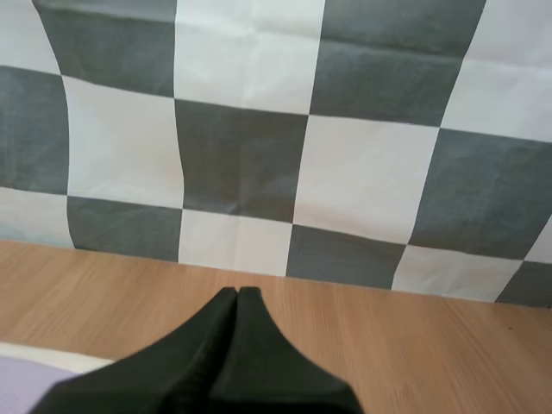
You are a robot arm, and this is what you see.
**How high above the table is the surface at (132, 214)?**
0.062 m

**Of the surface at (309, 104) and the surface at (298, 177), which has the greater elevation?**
the surface at (309, 104)

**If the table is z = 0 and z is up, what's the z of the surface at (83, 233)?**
0.025 m

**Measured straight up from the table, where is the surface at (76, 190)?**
0.087 m

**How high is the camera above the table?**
0.283 m

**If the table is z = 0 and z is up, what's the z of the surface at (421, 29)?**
0.334 m

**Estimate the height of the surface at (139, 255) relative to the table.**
0.000 m

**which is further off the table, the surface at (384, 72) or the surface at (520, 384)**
the surface at (384, 72)

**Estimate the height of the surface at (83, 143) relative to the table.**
0.152 m

